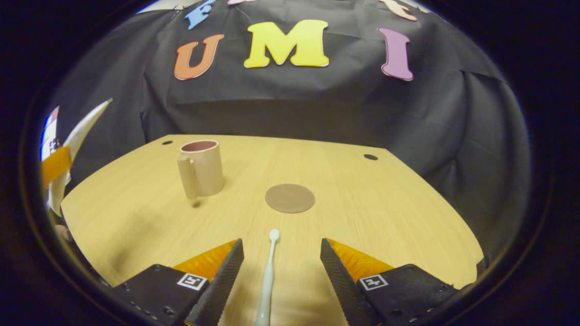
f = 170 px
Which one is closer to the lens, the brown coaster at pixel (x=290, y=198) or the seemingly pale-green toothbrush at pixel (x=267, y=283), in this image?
The seemingly pale-green toothbrush
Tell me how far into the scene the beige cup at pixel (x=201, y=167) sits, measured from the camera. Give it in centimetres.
25.3 cm
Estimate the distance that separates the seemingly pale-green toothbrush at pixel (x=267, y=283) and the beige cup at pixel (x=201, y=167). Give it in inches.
8.8 in
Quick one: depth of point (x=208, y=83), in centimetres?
63.6 cm
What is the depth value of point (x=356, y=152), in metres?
0.574 m
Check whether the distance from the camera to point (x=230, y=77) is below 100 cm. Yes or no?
Yes
